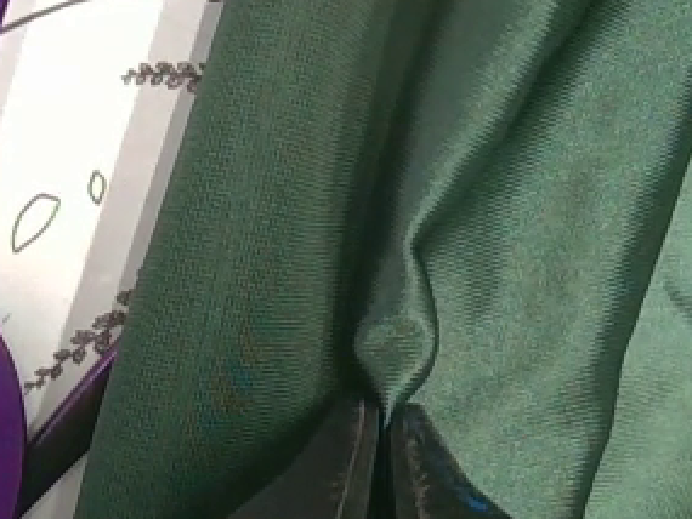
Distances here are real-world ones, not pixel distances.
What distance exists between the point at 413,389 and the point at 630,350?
5.8 centimetres

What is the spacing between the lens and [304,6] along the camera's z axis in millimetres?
132

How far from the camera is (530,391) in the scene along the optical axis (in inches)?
6.06

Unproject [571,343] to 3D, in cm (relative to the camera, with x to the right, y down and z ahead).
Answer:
(3.8, 1.4, 15.6)

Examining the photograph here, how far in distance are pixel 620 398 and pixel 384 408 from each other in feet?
0.200

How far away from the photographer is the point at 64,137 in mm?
126

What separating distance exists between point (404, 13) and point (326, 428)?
0.061m

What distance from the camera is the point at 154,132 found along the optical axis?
0.131m

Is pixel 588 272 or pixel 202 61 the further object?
pixel 588 272

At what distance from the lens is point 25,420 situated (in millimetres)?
120

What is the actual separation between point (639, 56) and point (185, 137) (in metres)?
0.075

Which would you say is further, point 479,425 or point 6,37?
point 479,425

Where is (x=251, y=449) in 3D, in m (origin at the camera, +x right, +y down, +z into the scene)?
(-0.013, 0.027, 0.135)

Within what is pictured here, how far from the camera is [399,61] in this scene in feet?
0.464

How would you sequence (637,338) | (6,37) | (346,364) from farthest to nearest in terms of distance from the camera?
(637,338), (346,364), (6,37)

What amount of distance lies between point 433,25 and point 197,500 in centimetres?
7.7

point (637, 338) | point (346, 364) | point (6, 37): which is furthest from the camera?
point (637, 338)

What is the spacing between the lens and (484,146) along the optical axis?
0.465 feet

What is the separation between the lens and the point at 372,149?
0.141 m

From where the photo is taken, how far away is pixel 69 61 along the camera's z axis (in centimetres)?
12.4

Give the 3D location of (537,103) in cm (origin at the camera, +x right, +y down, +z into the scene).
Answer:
(3.0, -2.4, 14.7)
